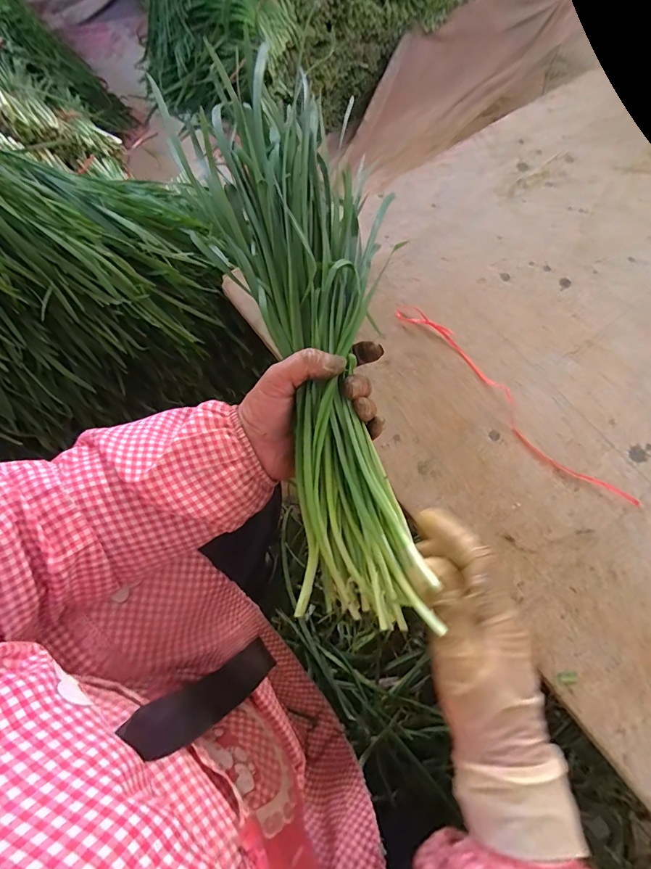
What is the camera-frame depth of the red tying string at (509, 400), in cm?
43.1
